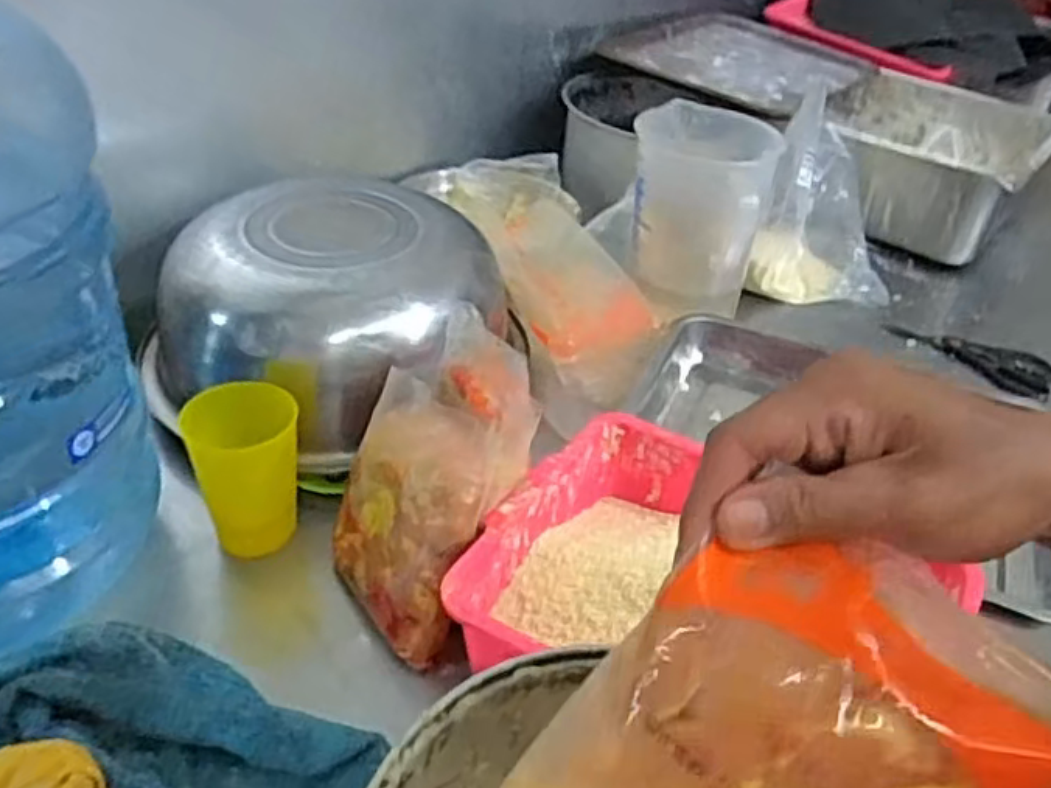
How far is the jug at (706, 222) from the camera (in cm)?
96.7
